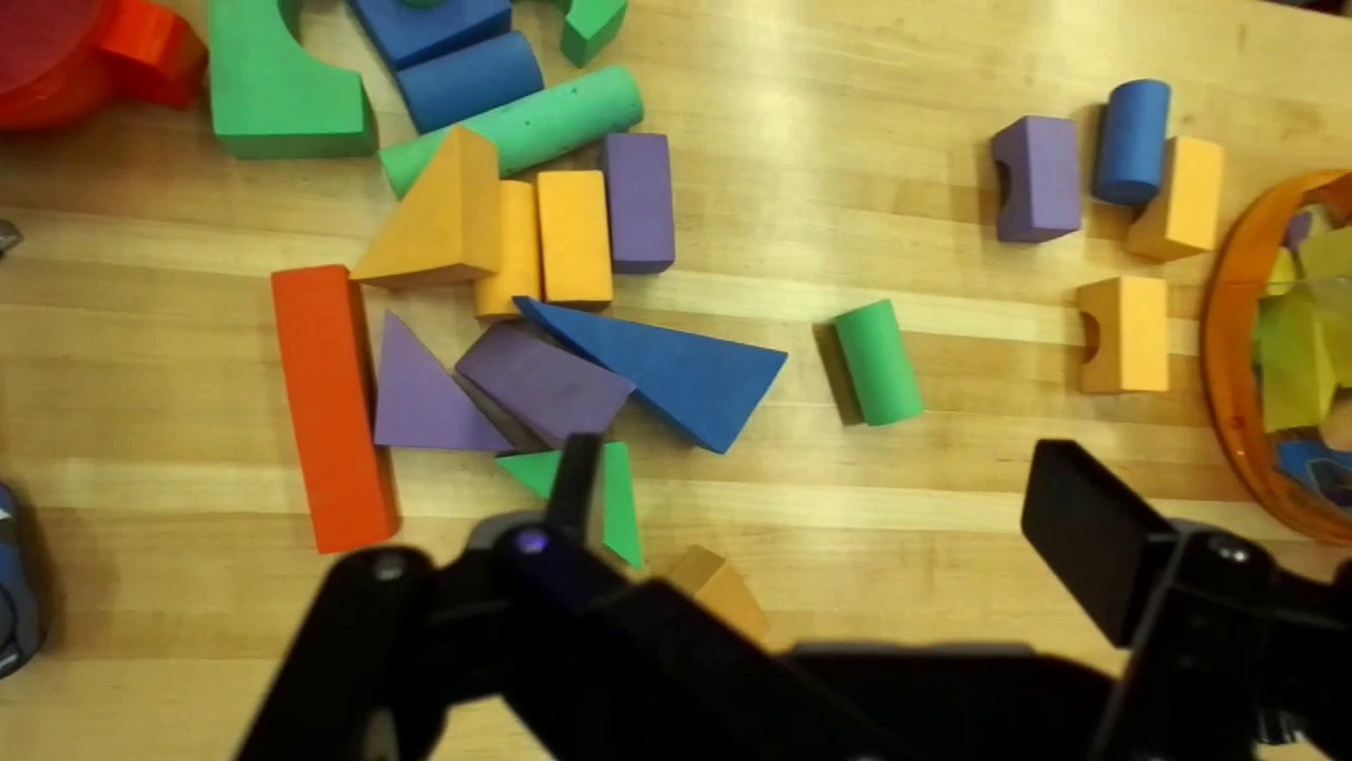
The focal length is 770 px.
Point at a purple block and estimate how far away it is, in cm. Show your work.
Location: (545, 381)
Edges: (515, 420), (564, 349)
Span in pixels = √((564 − 515)² + (420 − 349)²) = 86 px
True span ≈ 4.3 cm
Depth = focal length × true span / span in pixels = 770 × 4.3 / 86 = 38.5 cm
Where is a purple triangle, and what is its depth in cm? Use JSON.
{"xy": [428, 396], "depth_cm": 41.8}
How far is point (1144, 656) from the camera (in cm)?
8.5
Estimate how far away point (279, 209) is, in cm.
44.5
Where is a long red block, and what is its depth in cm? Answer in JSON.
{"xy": [332, 412], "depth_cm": 40.7}
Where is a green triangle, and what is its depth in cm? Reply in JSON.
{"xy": [624, 507], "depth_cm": 43.6}
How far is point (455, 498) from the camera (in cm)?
45.0
